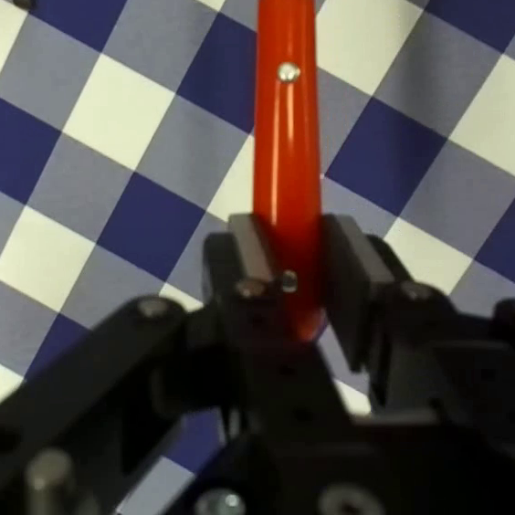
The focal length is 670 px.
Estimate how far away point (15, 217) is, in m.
0.344
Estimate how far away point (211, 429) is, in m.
0.357
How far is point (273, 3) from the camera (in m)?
0.176
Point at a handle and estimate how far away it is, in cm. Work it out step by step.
Position in the image: (286, 189)
Endpoints: (254, 166), (319, 165)
Size in the image = √((319 − 254)² + (166 − 165)²) = 65 px
True size ≈ 1.6 cm
Depth = focal length × true size ÷ size in the image = 670 × 1.6 ÷ 65 = 16.5 cm
